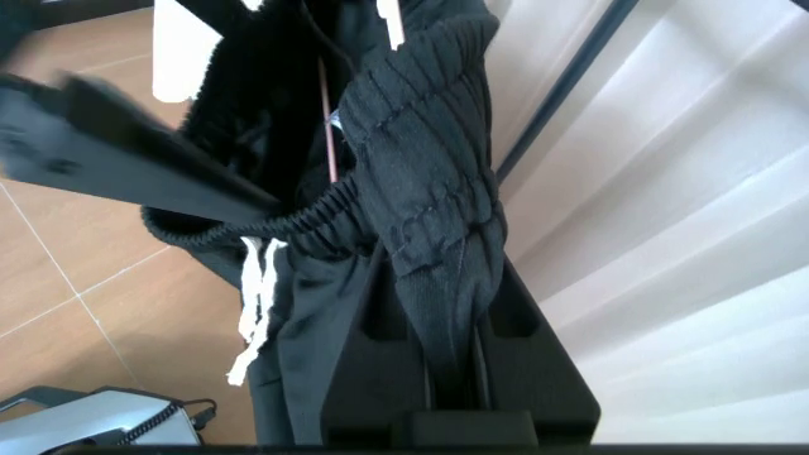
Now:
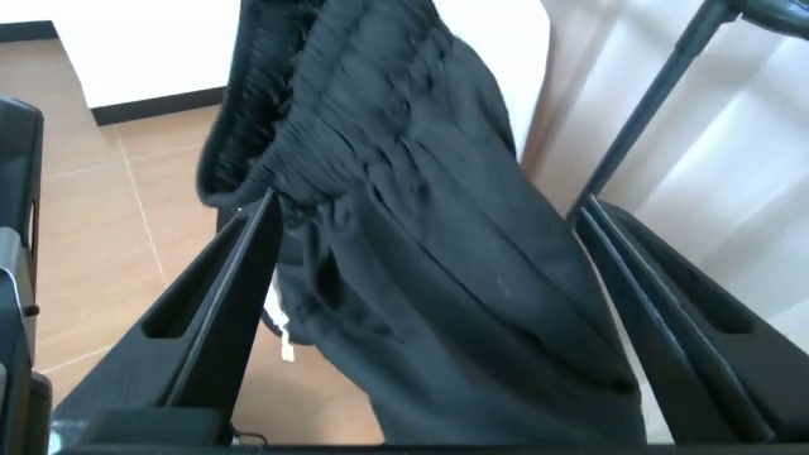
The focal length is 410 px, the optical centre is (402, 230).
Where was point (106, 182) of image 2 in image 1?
out of view
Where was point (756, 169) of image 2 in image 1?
[666, 98]
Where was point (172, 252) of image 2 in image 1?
[49, 217]
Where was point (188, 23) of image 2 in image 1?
out of view
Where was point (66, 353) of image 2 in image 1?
out of view
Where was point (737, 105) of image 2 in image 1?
[655, 35]
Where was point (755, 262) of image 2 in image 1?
[658, 182]
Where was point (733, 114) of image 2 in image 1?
[651, 44]
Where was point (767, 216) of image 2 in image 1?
[672, 141]
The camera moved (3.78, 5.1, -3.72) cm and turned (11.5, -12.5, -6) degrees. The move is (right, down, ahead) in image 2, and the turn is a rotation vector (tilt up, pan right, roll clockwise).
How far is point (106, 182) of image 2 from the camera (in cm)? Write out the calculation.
Match in image 1: out of view, so can't triangulate
Depth by eye: about 151.9 cm
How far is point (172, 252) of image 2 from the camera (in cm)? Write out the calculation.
Match in image 1: (49, 217)
Lens distortion: small
Corrected for the turn = (49, 217) rotated by (-11.5, 12.5, 6) degrees = (179, 268)
Parallax in y = 268 - 252 = 16 px
Pixels from centre = 268 - 230 = 38 px
Depth = (focal length * move down - pixels from centre * move ahead) / parallax = (410 * 5.1 - 38 * (-3.72)) / 16 = (2091 - (-141.36)) / 16 = 2232.36 / 16 = 139.5 cm
